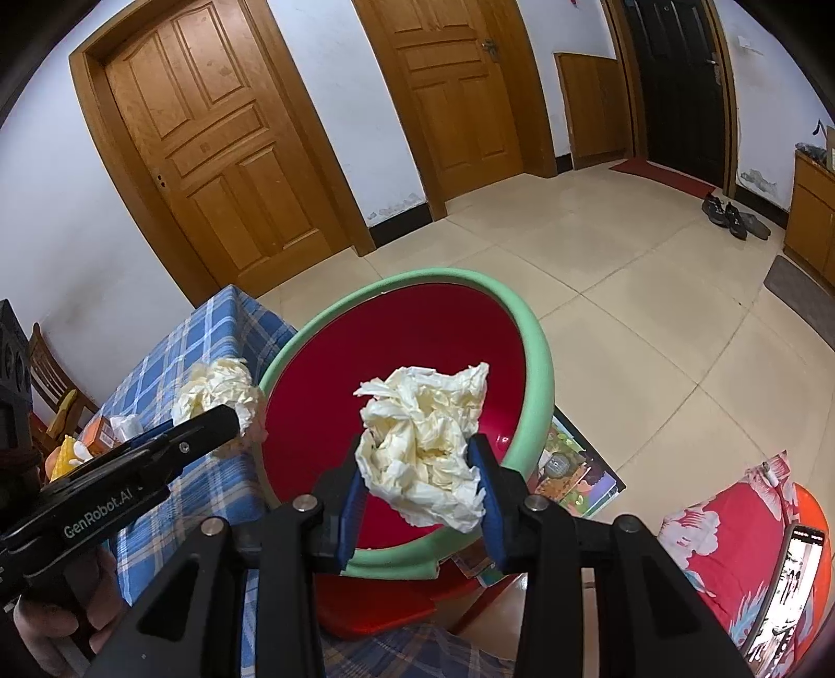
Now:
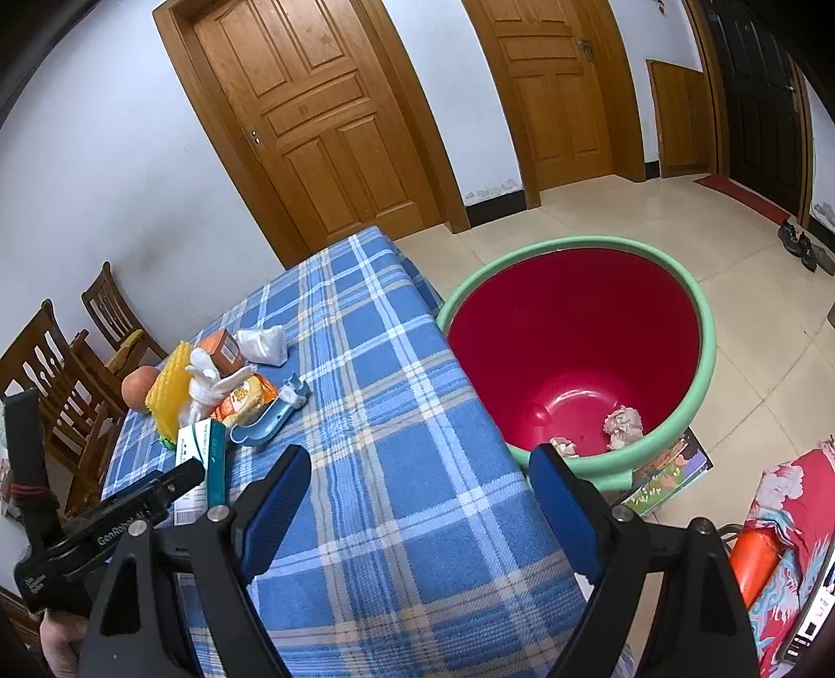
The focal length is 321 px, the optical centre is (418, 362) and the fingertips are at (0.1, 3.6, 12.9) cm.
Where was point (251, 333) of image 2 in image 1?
[118, 420]
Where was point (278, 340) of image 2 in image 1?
[133, 429]
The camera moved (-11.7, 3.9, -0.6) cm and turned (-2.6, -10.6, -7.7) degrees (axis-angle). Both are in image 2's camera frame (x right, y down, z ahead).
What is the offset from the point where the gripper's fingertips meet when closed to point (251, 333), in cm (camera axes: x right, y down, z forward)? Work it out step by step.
In image 1: (118, 420)
Lens distortion: too large to triangulate
Depth ~ 29.1 cm
Right of the camera ~ -16.8 cm
Down from the camera ~ -3.0 cm
Offset = (right, down, depth) - fingertips = (-16.8, -3.0, 29.1) - (0.1, 3.6, 12.9) = (-16.9, -6.6, 16.2) cm
Would closing now pinch that exact spot? no
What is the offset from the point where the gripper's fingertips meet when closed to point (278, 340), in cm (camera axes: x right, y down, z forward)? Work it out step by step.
In image 1: (133, 429)
Lens distortion: too large to triangulate
Depth ~ 27.9 cm
Right of the camera ~ -13.1 cm
Down from the camera ~ -2.1 cm
Offset = (right, down, depth) - fingertips = (-13.1, -2.1, 27.9) - (0.1, 3.6, 12.9) = (-13.2, -5.7, 15.0) cm
Would closing now pinch that exact spot? no
